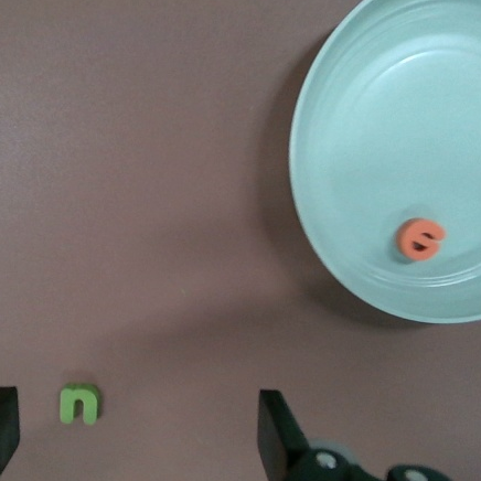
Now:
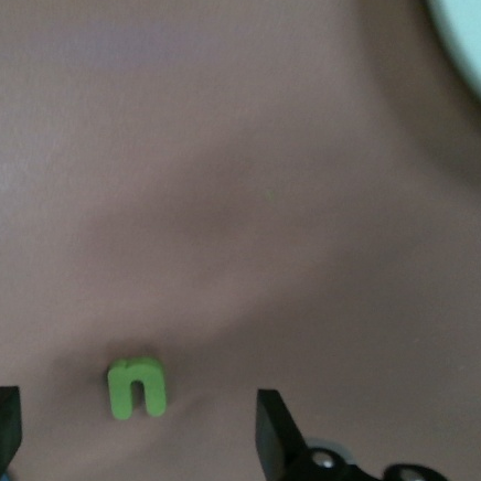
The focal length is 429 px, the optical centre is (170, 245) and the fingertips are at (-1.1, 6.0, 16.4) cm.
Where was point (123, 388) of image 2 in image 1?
[69, 403]
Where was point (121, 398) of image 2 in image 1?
[67, 410]
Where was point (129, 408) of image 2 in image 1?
[71, 417]
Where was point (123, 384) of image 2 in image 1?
[69, 401]
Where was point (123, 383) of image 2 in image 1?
[69, 400]
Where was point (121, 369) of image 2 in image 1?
[70, 390]
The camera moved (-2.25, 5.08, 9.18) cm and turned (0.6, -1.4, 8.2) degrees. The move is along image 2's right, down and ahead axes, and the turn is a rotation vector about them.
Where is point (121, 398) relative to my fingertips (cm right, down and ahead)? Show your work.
In image 1: (67, 410)
Lens distortion: small
Without the rotation = (67, 410) rotated by (-0.6, 1.4, -8.2) degrees = (102, 427)
Parallax in y = 427 − 398 = 29 px
Pixels from centre = 427 − 245 = 182 px
Depth = (focal length × move down − pixels from centre × move ahead) ÷ parallax = (429 × 5.08 − 182 × 9.18) ÷ 29 = (2179.32 − 1670.76) ÷ 29 = 508.56 ÷ 29 = 17.5 cm
Right of the camera = (x − centre x) × depth ÷ focal length = (121 − 170) × 17.5 ÷ 429 = -2.0 cm
Down from the camera = (y − centre y) × depth ÷ focal length = (398 − 245) × 17.5 ÷ 429 = 6.2 cm
Offset = (right, down, depth) − fingertips = (-2.0, 6.2, 17.5) − (-1.1, 6.0, 16.4) = (-0.9, 0.2, 1.1) cm
Would closing now pinch that exact spot? maybe
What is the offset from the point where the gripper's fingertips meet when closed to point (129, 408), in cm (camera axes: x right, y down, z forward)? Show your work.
In image 1: (71, 417)
Lens distortion: small
Without the rotation = (71, 417) rotated by (-0.6, 1.4, -8.2) degrees = (107, 433)
Parallax in y = 433 − 408 = 25 px
Pixels from centre = 433 − 245 = 188 px
Depth = (focal length × move down − pixels from centre × move ahead) ÷ parallax = (429 × 5.08 − 188 × 9.18) ÷ 25 = (2179.32 − 1725.84) ÷ 25 = 453.48 ÷ 25 = 18.1 cm
Right of the camera = (x − centre x) × depth ÷ focal length = (129 − 170) × 18.1 ÷ 429 = -1.7 cm
Down from the camera = (y − centre y) × depth ÷ focal length = (408 − 245) × 18.1 ÷ 429 = 6.9 cm
Offset = (right, down, depth) − fingertips = (-1.7, 6.9, 18.1) − (-1.1, 6.0, 16.4) = (-0.6, 0.9, 1.7) cm
Would closing now pinch that exact spot? no
